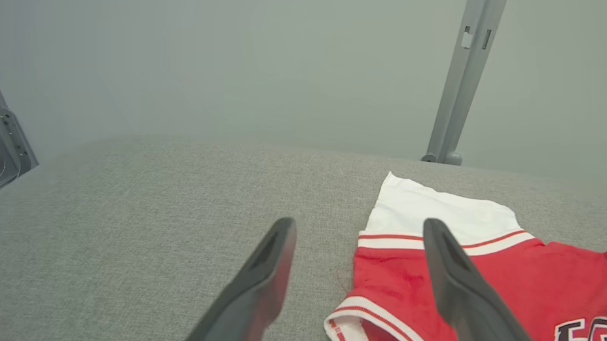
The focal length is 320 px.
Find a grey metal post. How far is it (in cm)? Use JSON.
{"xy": [482, 12], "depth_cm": 57.5}
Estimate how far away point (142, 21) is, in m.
0.583
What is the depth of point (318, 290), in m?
0.228
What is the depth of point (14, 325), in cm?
18.6
